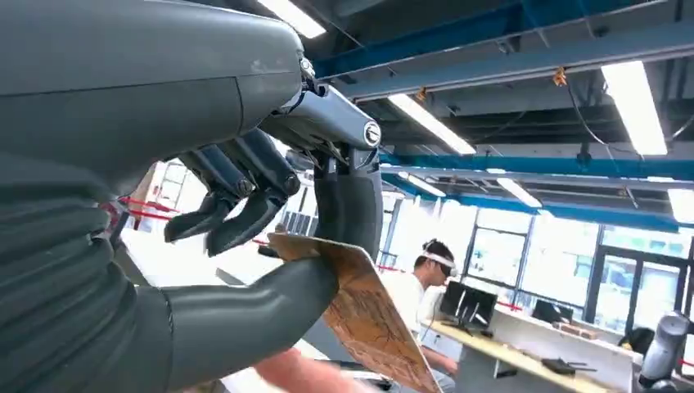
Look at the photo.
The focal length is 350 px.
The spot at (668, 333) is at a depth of 119 cm.
